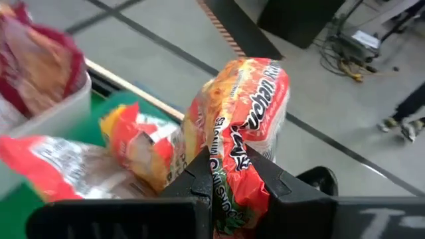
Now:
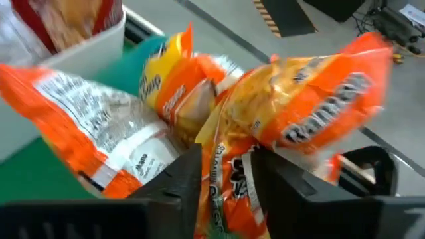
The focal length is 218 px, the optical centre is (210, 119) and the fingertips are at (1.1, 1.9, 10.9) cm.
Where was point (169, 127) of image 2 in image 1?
[131, 174]
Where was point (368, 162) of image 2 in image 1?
[316, 181]
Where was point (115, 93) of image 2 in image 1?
[90, 148]
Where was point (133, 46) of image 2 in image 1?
[102, 99]
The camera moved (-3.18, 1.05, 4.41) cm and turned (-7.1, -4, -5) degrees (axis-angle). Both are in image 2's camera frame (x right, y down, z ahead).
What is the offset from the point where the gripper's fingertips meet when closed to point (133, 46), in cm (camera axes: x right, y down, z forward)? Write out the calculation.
Match in image 1: (102, 99)
Lens distortion: small
Without the rotation = (102, 99) rotated by (7.1, 4, 5) degrees = (122, 64)
Shift in y = 64 - 46 = 18 px
Pixels from centre = 64 - 119 = -55 px
Depth = (focal length * move down - pixels from centre * move ahead) / shift = (218 * 1.05 - (-55) * 4.41) / 18 = (228.9 - (-242.55)) / 18 = 471.45 / 18 = 26.2 cm
Right of the camera: about -9.4 cm
Down from the camera: about -8.9 cm
Offset = (right, down, depth) - fingertips = (-9.4, -8.9, 26.2) - (1.1, 1.9, 10.9) = (-10.5, -10.8, 15.3) cm
If I closed now, would that point be between the fingertips? no
